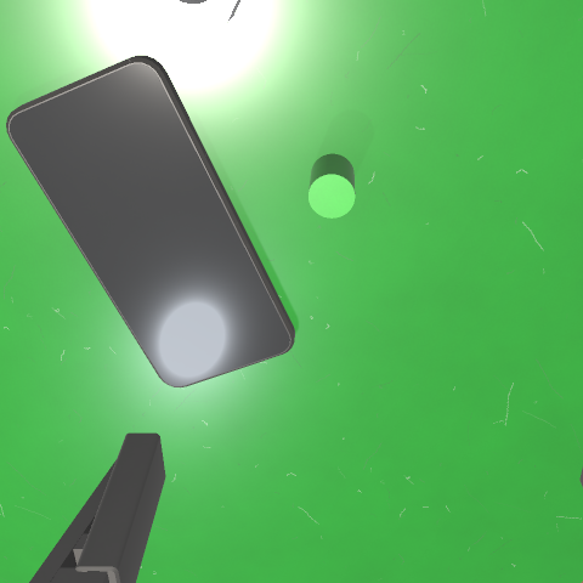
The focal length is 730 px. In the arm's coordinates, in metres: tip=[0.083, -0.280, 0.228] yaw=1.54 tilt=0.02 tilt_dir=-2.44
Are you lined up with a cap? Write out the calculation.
Cap: at (332, 186)
Going straight down, the gripper lands at: (359, 185)
Offset right in the picture ≈ -0.011 m
Offset up in the picture ≈ 0.009 m
Picture right, in the arm's axes = (cos(yaw), sin(yaw)) = (cos(1.54), sin(1.54)) = (0.031, 1.000)
Picture up, in the arm's axes = (-sin(yaw), cos(yaw)) = (-1.000, 0.031)
Move = offset right · picture right + offset up · picture up = -0.011 · (0.031, 1.000) + 0.009 · (-1.000, 0.031) = (-0.009, -0.011) m
Goal = tip + move = (0.083, -0.280) + (-0.009, -0.011) = (0.074, -0.291) m
Distance to move = √((-0.009)² + (-0.011)²) = 0.014 m
Lined up (within 0.02 m)? 0.014 < 0.02, so yes
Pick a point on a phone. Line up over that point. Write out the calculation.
Phone: at (153, 220)
Going straight down, the gripper lands at: (359, 185)
Offset right in the picture ≈ -0.089 m
Offset up in the picture ≈ -0.015 m
Picture right, in the arm's axes = (cos(yaw), sin(yaw)) = (cos(1.54), sin(1.54)) = (0.031, 1.000)
Picture up, in the arm's axes = (-sin(yaw), cos(yaw)) = (-1.000, 0.031)
Move = offset right · picture right + offset up · picture up = -0.089 · (0.031, 1.000) + (-0.015) · (-1.000, 0.031) = (0.012, -0.089) m
Goal = tip + move = (0.083, -0.280) + (0.012, -0.089) = (0.095, -0.369) m
Distance to move = √(0.012² + (-0.089)²) = 0.090 m
Lined up already (within 0.02 m)? 0.090 ≥ 0.02, so no
